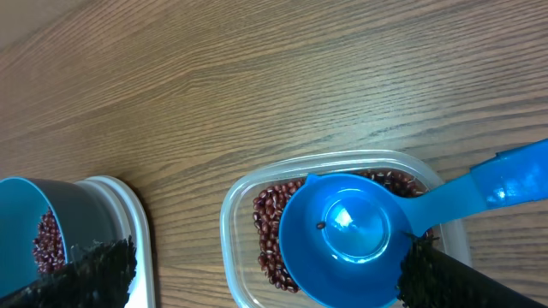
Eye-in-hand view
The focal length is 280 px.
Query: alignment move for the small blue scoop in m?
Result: right 0.051 meters and down 0.079 meters
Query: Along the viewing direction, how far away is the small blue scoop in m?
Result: 0.197 meters
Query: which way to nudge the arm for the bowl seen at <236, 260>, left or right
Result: left
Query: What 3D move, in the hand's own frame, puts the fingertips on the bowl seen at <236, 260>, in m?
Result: left 0.027 meters, down 0.091 meters and forward 0.086 meters
